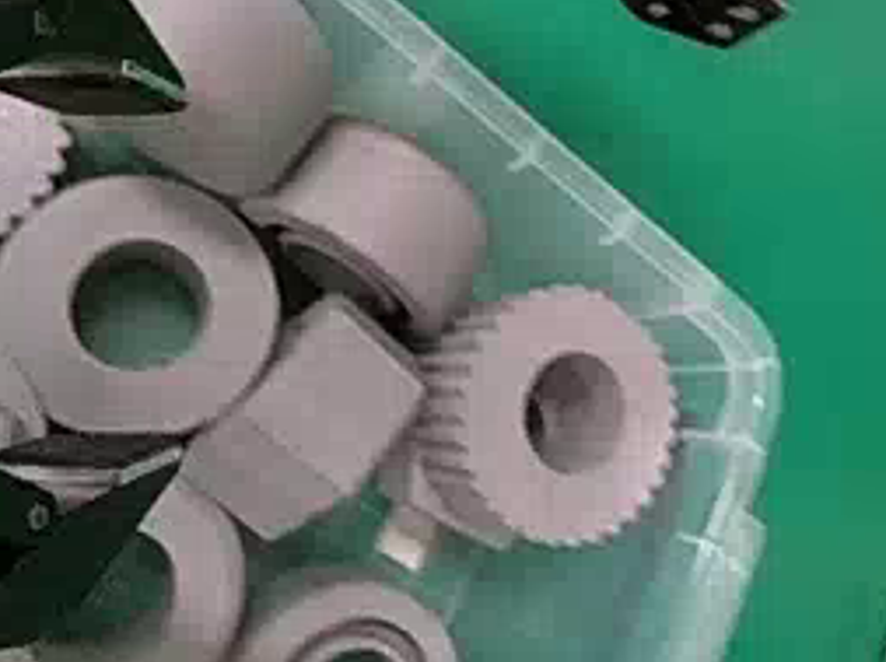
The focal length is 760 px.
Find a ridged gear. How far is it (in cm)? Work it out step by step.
Pixel: (576, 467)
Edge pixels: (425, 416), (674, 416)
Apparent size = 674 - 425 = 249 px
Actual size ~ 10.9 cm
Distance from the camera = focal length * actual size / apparent size = 760 * 10.9 / 249 = 33.3 cm
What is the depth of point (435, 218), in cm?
29.4
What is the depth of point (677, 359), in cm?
34.6
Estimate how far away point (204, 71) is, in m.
0.230
